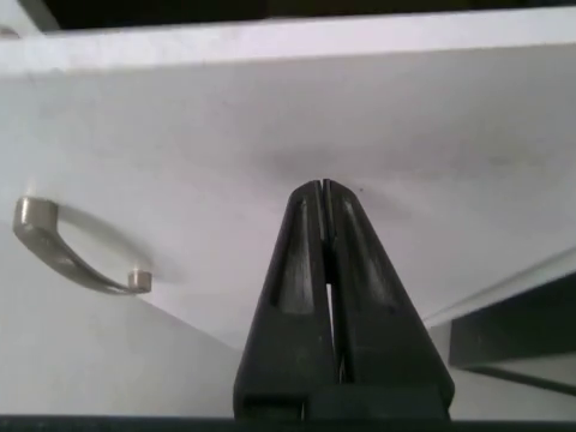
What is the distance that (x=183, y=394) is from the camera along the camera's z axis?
0.751 meters

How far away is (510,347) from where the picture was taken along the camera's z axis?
60.7 cm

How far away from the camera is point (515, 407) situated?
0.789m

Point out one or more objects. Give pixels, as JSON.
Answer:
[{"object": "metal handle", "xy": [71, 256]}]

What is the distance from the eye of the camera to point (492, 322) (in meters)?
0.672

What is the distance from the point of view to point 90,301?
2.810ft

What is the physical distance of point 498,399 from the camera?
0.796 m
